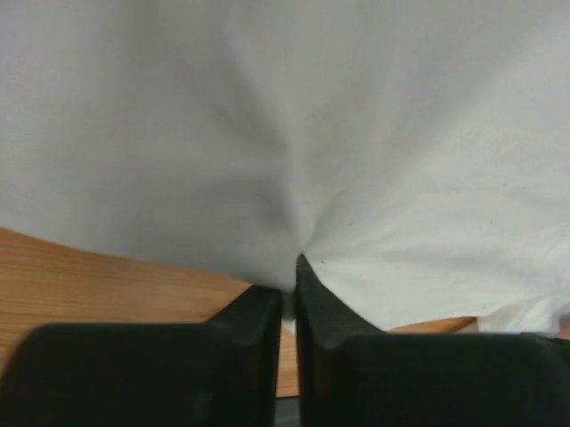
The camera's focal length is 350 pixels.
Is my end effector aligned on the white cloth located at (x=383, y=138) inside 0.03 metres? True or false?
False
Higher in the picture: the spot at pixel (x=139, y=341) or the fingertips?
The fingertips are higher in the picture.
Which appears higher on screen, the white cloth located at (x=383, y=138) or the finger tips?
The white cloth located at (x=383, y=138) is higher in the photo.
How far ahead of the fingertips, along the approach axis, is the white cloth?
I'd say 0.024 metres.
